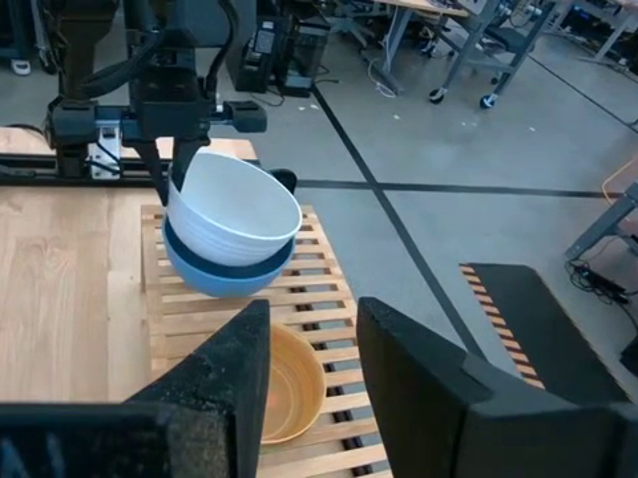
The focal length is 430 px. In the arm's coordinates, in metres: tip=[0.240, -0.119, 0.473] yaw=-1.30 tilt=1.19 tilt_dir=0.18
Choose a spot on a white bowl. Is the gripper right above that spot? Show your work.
White bowl: pixel (233, 210)
Spot straight below the gripper: below the image
Gap right in the image ≈ -0.002 m
Gap up in the image ≈ 0.329 m
Image right, in the arm's axes = (cos(yaw), sin(yaw)) = (cos(-1.30), sin(-1.30)) = (0.267, -0.964)
Image up, in the arm's axes = (-sin(yaw), cos(yaw)) = (0.964, 0.267)
Move = gap right * image right + gap up * image up = -0.002 * (0.267, -0.964) + 0.329 * (0.964, 0.267) = (0.317, 0.090) m
Goal = tip + move = (0.240, -0.119) + (0.317, 0.090) = (0.557, -0.029) m
Distance to move = sqrt(0.317^2 + 0.090^2) = 0.330 m
Lined up (within 0.02 m)? 0.330 >= 0.02, so no
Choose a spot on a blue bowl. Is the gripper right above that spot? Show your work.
Blue bowl: pixel (222, 270)
Spot straight below the gripper: below the image
Gap right in the image ≈ -0.007 m
Gap up in the image ≈ 0.228 m
Image right, in the arm's axes = (cos(yaw), sin(yaw)) = (cos(-1.30), sin(-1.30)) = (0.267, -0.964)
Image up, in the arm's axes = (-sin(yaw), cos(yaw)) = (0.964, 0.267)
Move = gap right * image right + gap up * image up = -0.007 * (0.267, -0.964) + 0.228 * (0.964, 0.267) = (0.218, 0.068) m
Goal = tip + move = (0.240, -0.119) + (0.218, 0.068) = (0.458, -0.051) m
Distance to move = sqrt(0.218^2 + 0.068^2) = 0.228 m
Lined up (within 0.02 m)? 0.228 >= 0.02, so no
